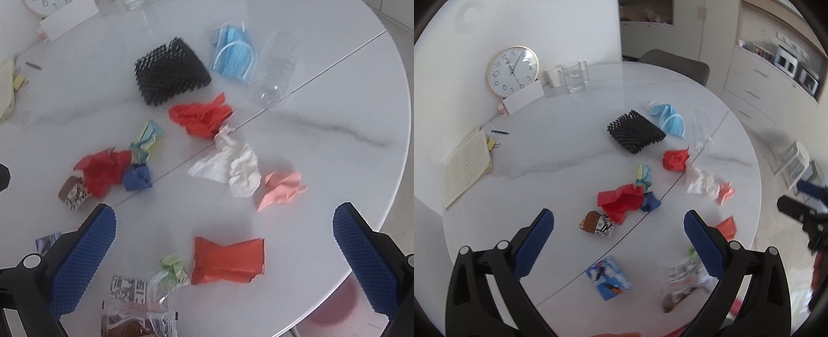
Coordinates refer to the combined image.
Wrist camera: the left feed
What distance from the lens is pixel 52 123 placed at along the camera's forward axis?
1.546ft

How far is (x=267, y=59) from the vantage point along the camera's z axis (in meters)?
0.34

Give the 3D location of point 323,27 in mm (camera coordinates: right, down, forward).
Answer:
(232, -274, 428)

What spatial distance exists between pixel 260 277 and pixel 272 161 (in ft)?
0.48

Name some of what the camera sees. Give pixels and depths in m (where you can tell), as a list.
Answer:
- clear plastic bottle (273, 70)
- clear zip bag (149, 310)
- pink crumple (282, 187): 0.282 m
- blue face mask (234, 53): 0.391 m
- orange-red packet (228, 261): 0.263 m
- pink bin (341, 328)

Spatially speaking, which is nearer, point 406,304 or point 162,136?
point 406,304

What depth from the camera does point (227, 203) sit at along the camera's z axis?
1.039ft

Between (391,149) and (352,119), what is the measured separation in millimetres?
72

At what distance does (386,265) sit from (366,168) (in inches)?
10.57

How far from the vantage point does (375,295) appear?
0.07 meters

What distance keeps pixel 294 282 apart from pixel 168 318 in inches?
5.38

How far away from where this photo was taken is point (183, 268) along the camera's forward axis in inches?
11.48

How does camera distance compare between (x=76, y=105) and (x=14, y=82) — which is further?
(x=14, y=82)

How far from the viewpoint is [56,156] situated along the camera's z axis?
0.42m

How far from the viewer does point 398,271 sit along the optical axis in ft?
0.20

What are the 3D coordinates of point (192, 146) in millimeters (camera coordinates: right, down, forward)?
(-20, -31, 367)

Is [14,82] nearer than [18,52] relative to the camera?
Yes

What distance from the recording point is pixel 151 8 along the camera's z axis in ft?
2.00
